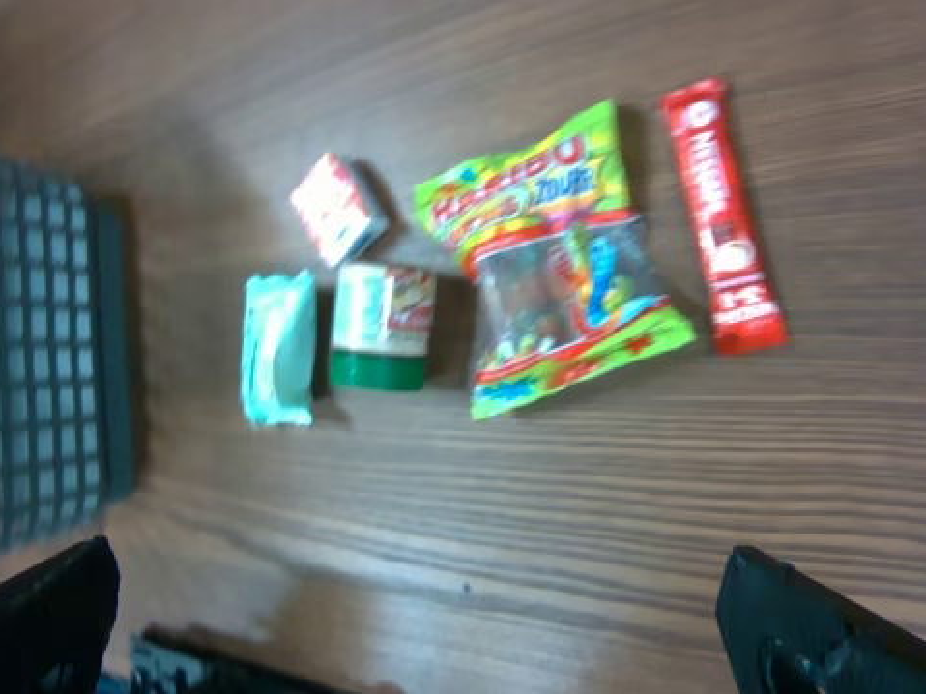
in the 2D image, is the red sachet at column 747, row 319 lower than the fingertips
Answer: no
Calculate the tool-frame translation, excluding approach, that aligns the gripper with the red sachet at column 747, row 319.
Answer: right 7.0 inches and down 2.3 inches
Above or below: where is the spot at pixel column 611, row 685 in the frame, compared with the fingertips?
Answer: below
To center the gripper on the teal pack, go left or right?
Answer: left
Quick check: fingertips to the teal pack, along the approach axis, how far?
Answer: 15.0 inches
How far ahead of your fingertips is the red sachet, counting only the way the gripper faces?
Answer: 9.7 inches
